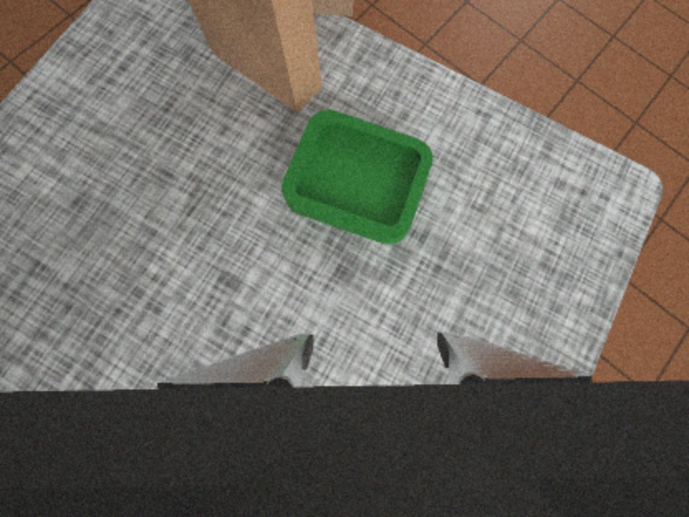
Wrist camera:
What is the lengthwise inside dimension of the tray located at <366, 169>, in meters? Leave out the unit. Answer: 0.073
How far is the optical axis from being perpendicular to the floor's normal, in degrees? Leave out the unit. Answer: 79
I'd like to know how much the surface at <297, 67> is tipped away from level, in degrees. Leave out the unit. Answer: 90
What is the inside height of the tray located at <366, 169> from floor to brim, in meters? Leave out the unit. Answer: 0.008
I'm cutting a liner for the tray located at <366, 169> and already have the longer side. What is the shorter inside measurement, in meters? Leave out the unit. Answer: 0.058
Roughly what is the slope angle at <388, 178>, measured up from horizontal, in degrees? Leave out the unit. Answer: 0
